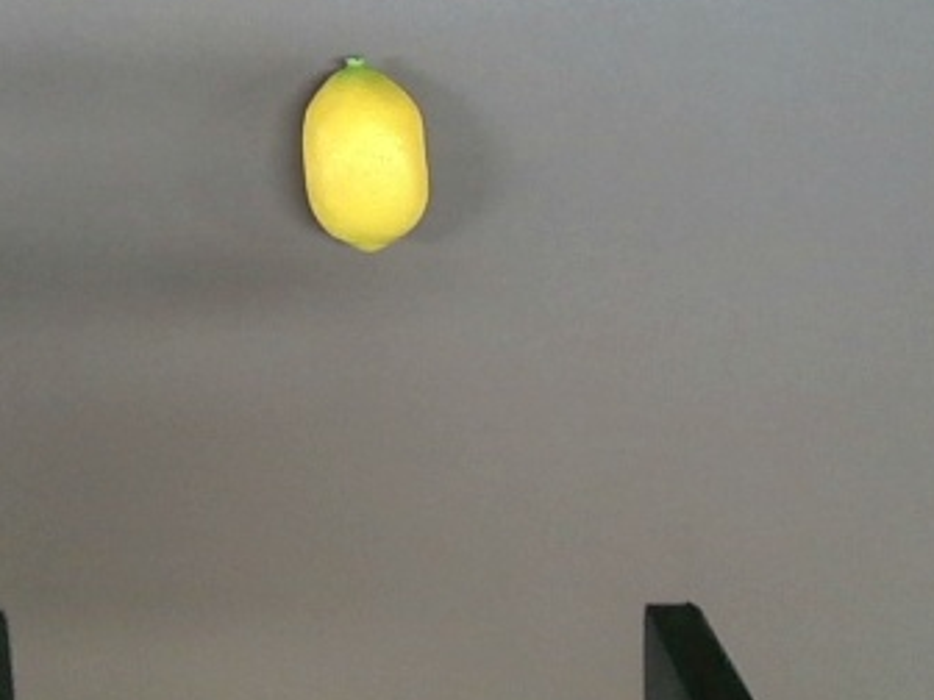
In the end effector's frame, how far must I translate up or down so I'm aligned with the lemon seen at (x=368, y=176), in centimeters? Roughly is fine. 4 cm up
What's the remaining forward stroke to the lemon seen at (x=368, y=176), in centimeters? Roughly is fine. 34 cm
